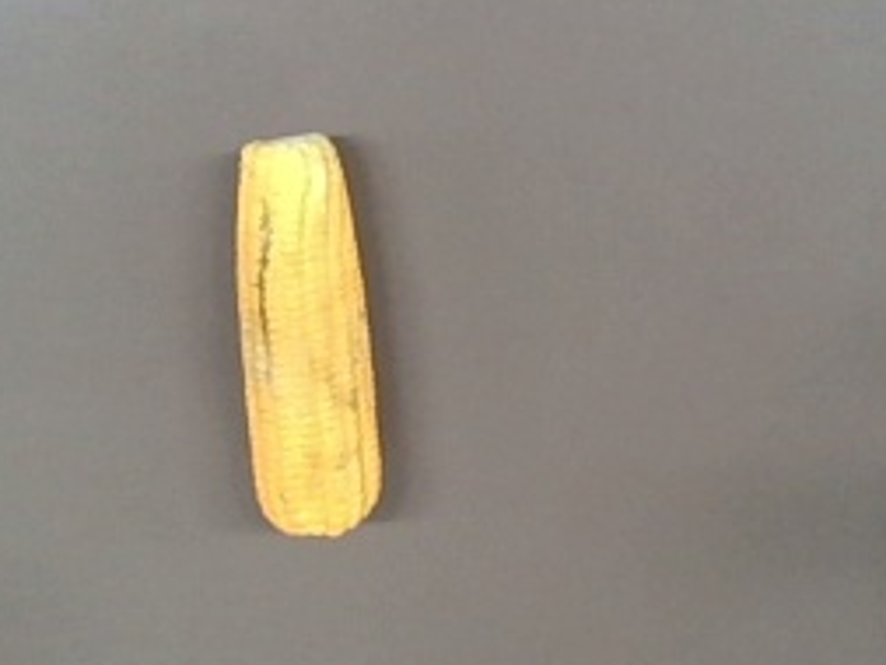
Q: Determine the physical width of the corn. [centimetres]
A: 4.6 centimeters wide.
Q: What length does the corn have? [centimetres]
A: I'd say 15.2 centimeters.
Q: Depth of the corn from the viewer? [centimetres]
A: About 50.4 centimeters.
